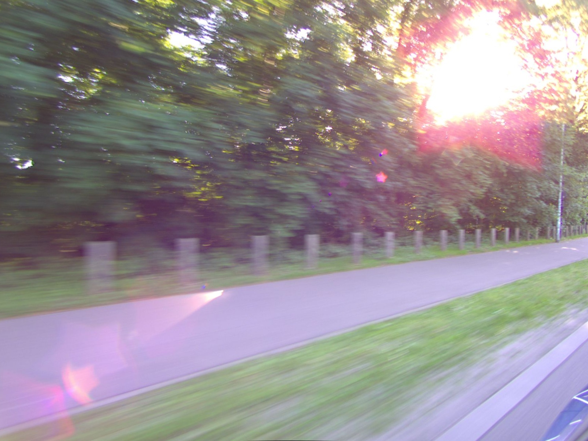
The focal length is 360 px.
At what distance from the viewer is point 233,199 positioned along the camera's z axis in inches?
318

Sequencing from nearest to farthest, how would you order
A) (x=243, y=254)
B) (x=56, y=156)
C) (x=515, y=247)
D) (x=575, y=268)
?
1. (x=56, y=156)
2. (x=243, y=254)
3. (x=575, y=268)
4. (x=515, y=247)

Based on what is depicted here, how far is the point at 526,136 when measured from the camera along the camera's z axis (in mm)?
18355

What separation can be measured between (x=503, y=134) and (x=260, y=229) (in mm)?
15726

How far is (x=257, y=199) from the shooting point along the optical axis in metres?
9.15

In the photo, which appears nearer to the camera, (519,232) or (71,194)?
(71,194)

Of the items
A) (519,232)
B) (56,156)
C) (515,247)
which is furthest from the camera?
(519,232)

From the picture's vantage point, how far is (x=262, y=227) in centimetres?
1037

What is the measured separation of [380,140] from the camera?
12.4 metres

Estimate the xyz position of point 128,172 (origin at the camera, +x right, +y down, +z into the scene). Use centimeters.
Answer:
(-274, -76, 600)

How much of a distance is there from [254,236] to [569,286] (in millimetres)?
7249

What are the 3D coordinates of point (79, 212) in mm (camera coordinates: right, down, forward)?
(-4507, -149, 7656)

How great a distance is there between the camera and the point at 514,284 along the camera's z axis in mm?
7814

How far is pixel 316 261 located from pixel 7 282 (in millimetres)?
6519

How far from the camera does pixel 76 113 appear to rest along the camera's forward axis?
6.35 meters

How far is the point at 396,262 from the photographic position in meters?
10.7

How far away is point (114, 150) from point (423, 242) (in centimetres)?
1217

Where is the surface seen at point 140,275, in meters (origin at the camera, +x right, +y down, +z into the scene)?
(-3.01, 1.04, 7.15)

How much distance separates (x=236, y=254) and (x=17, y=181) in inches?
182

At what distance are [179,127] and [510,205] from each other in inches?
702

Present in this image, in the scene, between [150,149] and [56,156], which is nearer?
[150,149]

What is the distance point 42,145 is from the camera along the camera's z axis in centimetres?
705
